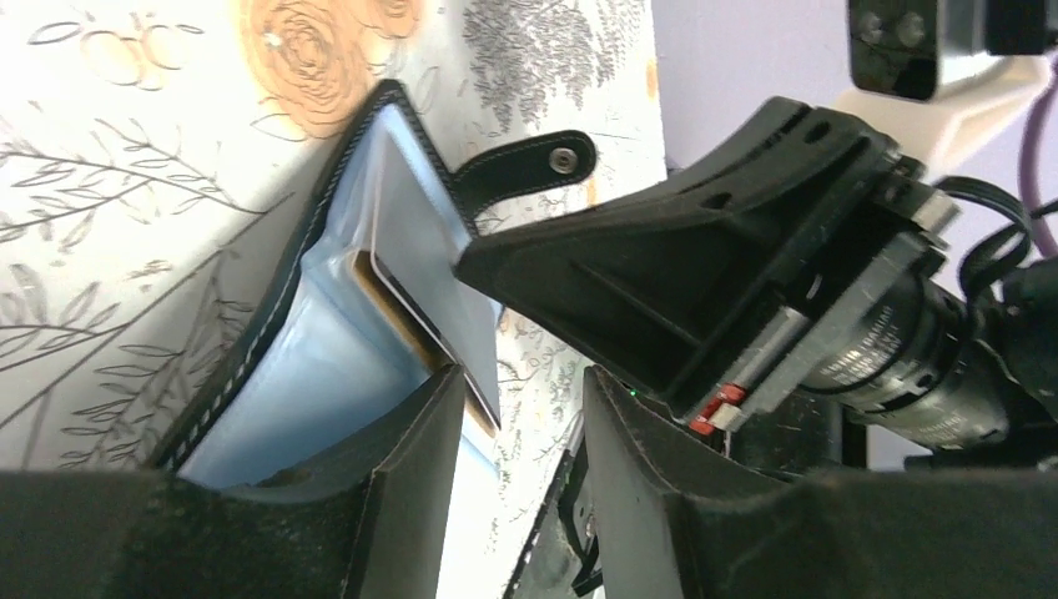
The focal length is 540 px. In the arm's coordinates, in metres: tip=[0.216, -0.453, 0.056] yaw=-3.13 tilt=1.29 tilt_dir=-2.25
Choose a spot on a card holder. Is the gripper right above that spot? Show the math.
Card holder: pixel (368, 317)
Going straight down, the gripper lands at: (389, 361)
Offset right in the picture: about -0.035 m
Offset up in the picture: about 0.016 m
Picture right, in the arm's axes = (cos(yaw), sin(yaw)) = (cos(-3.13), sin(-3.13)) = (-1.000, -0.012)
Picture up, in the arm's axes = (-sin(yaw), cos(yaw)) = (0.012, -1.000)
Move = offset right * picture right + offset up * picture up = -0.035 * (-1.000, -0.012) + 0.016 * (0.012, -1.000) = (0.035, -0.016) m
Target = tip + move = (0.216, -0.453) + (0.035, -0.016) = (0.251, -0.469) m
Distance to move = sqrt(0.035^2 + (-0.016)^2) = 0.038 m
Lined up (within 0.02 m)? 0.038 >= 0.02, so no
